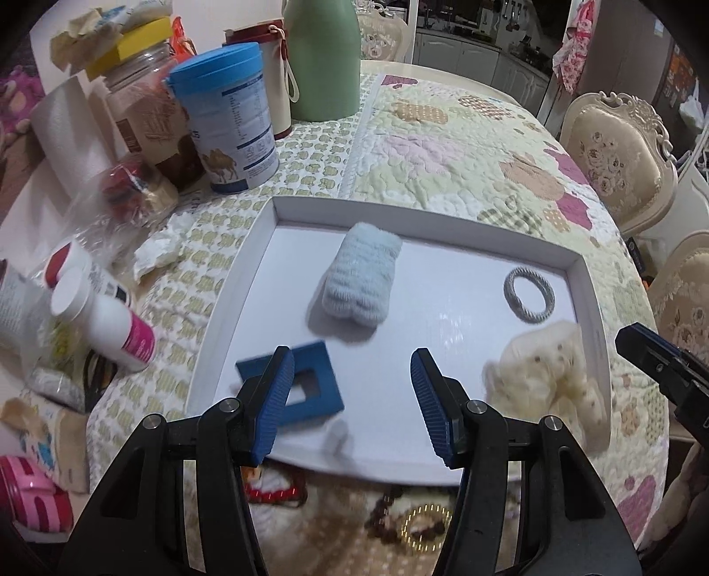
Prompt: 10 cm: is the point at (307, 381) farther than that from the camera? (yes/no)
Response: Yes.

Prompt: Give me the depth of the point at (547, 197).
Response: About 31.3 cm.

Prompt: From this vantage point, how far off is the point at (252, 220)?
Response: About 27.7 cm.

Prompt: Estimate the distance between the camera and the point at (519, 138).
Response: About 40.4 cm.

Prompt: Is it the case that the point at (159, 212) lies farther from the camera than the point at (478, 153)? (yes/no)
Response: No.

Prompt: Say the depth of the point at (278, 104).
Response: About 30.7 cm.

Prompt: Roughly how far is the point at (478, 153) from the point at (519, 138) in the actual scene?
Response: About 16.6 cm.

